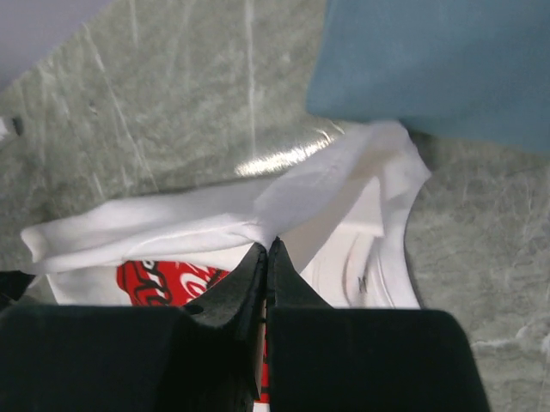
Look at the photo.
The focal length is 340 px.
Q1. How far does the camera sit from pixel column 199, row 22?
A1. ~0.314 m.

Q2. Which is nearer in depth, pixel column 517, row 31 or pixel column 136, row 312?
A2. Pixel column 136, row 312.

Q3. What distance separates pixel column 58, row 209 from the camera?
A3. ~0.518 m.

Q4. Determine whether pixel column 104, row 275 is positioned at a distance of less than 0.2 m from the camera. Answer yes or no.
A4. No.

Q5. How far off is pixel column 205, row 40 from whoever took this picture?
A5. ~0.315 m.

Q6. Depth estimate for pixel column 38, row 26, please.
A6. ~0.385 m.

